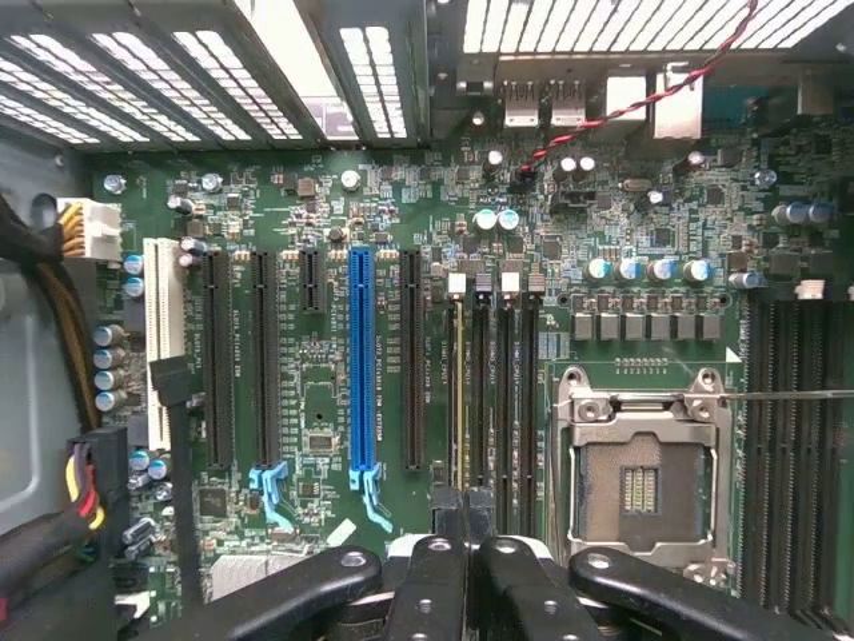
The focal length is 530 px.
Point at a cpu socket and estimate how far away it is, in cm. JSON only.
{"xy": [647, 477], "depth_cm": 21.8}
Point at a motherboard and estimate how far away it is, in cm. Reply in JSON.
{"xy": [402, 326], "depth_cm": 21.6}
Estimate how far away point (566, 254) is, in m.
0.22
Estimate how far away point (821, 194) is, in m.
0.21
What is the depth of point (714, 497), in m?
0.21
